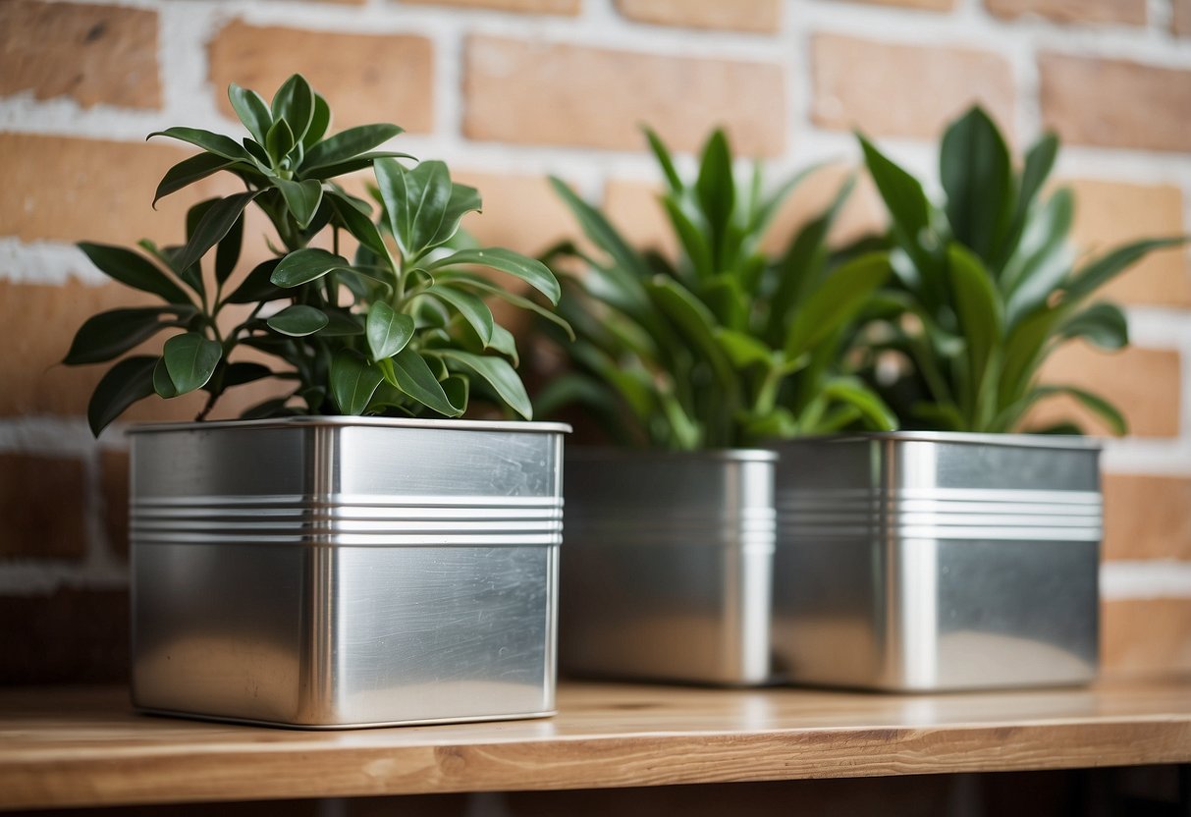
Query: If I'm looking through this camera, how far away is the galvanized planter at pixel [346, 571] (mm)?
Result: 767
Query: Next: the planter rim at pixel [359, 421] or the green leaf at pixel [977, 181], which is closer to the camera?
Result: planter rim
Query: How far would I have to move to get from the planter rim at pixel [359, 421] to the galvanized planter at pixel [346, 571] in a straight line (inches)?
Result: 2.3
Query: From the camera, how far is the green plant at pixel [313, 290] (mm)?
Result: 817
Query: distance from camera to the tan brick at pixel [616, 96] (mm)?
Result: 1068
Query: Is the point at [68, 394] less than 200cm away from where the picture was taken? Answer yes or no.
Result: Yes.
